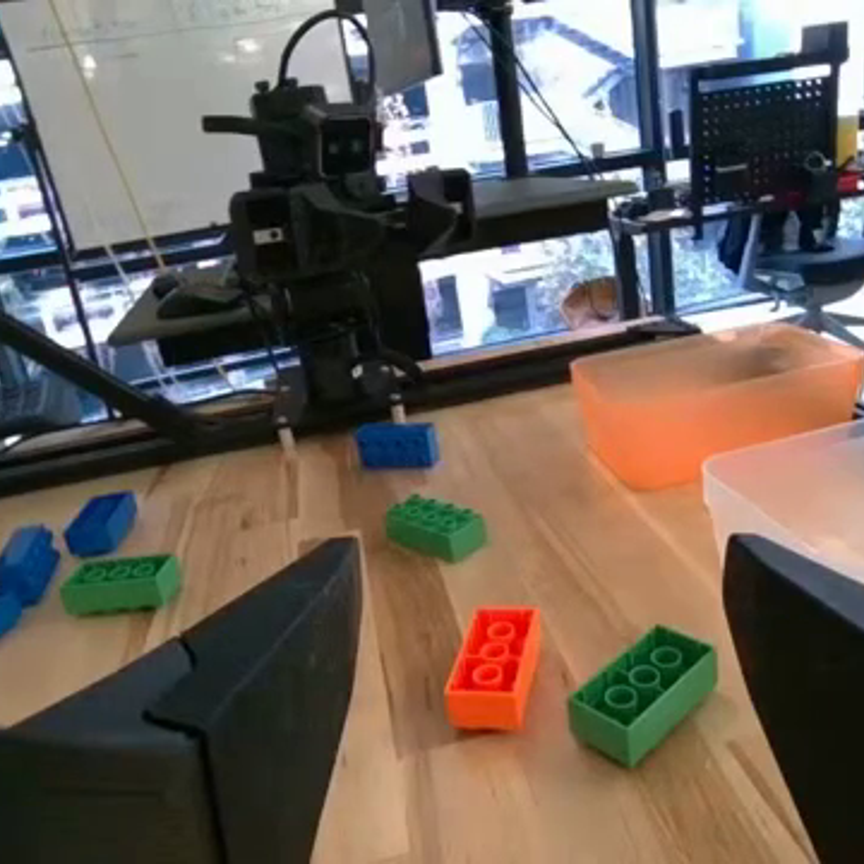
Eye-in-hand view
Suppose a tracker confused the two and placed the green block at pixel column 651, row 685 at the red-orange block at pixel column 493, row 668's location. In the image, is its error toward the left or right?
left
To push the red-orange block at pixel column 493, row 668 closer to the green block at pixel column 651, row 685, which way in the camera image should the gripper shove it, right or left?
right
